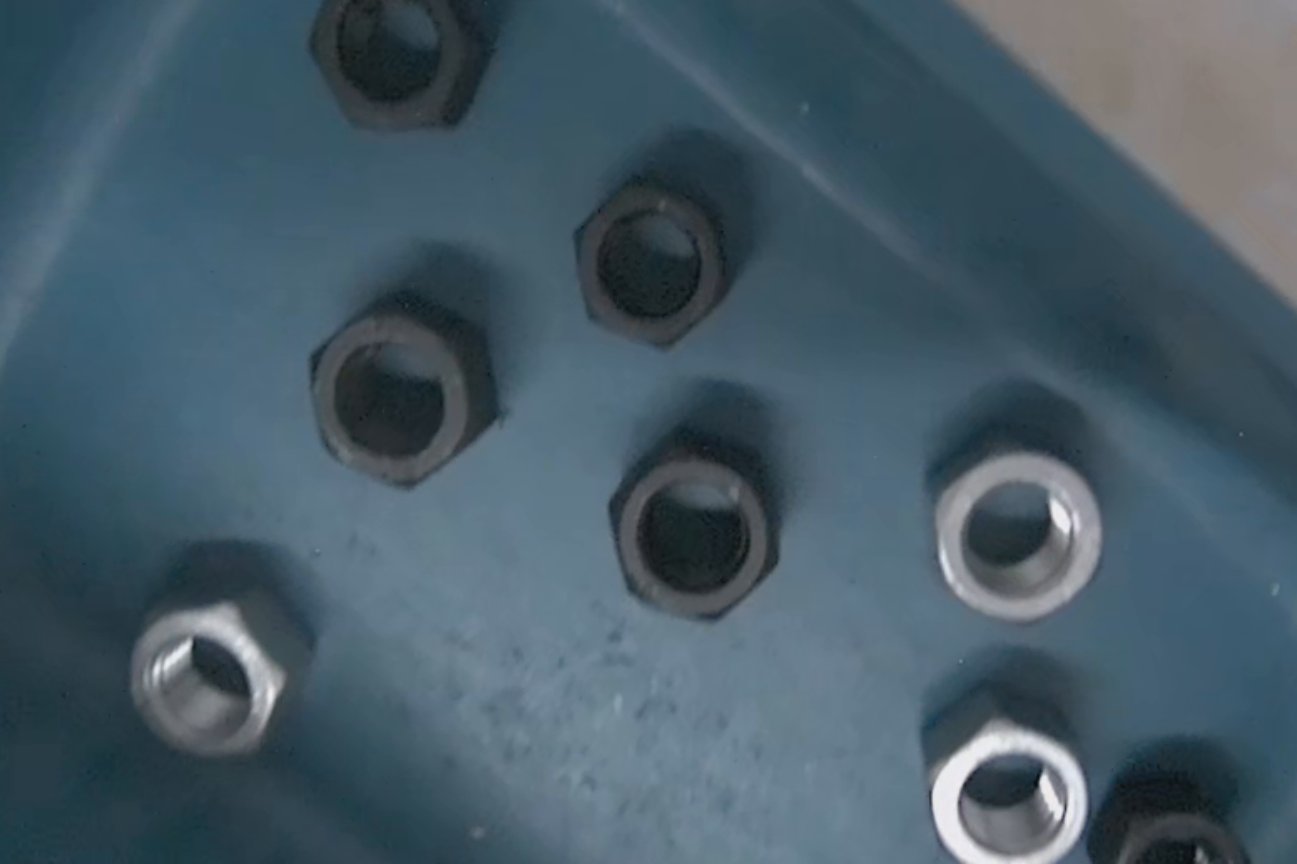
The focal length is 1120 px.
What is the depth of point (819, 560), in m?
0.183
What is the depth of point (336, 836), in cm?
19.3
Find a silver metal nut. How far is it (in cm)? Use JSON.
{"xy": [1007, 784], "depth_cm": 18.8}
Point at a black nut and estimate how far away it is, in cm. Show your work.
Pixel: (393, 39)
Endpoints: (311, 45), (485, 45)
Span in the image = 485 - 311 = 174 px
Real span: about 2.4 cm
Distance = focal length * real span / span in the image = 1120 * 2.4 / 174 = 15.4 cm
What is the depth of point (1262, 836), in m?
0.189
